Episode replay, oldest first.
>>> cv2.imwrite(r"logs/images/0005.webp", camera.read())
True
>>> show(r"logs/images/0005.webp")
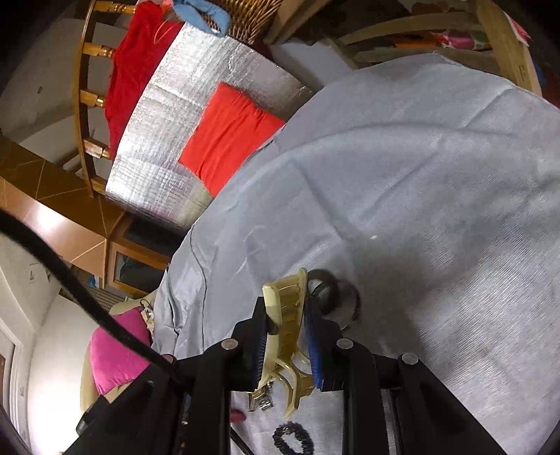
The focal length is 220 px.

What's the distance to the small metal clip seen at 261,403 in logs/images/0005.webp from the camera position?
21.8 cm

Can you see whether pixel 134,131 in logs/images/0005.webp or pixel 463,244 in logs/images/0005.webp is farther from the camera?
pixel 134,131 in logs/images/0005.webp

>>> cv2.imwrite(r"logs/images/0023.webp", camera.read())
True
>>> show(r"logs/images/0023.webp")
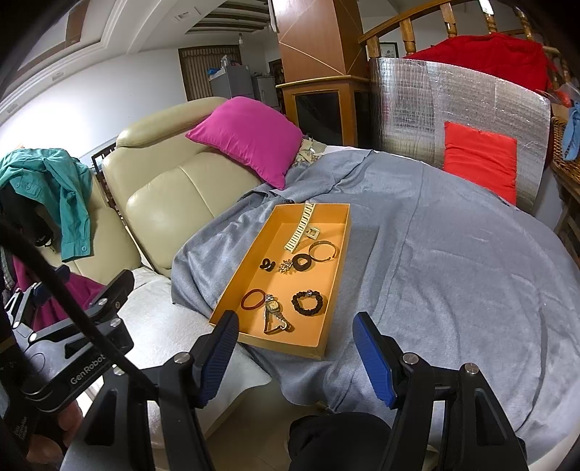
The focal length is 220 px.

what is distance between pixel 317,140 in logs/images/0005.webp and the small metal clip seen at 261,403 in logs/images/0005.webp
41.6 cm

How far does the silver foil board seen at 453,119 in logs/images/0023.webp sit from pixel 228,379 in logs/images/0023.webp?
135.3 cm

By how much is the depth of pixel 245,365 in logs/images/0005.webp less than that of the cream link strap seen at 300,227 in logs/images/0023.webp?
44.5 cm

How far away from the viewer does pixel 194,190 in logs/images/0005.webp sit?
99.4 cm

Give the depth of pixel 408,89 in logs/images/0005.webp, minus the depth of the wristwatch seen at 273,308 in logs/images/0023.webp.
-18.1 cm

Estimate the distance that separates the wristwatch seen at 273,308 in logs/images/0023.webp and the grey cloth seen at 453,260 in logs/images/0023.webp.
41.1 cm

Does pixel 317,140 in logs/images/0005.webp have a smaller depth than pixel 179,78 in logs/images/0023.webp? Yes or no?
yes

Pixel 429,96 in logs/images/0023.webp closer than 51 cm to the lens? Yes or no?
no

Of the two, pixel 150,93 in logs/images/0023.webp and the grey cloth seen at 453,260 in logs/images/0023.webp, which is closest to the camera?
the grey cloth seen at 453,260 in logs/images/0023.webp

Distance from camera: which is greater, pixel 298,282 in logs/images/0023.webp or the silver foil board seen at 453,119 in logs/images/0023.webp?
the silver foil board seen at 453,119 in logs/images/0023.webp

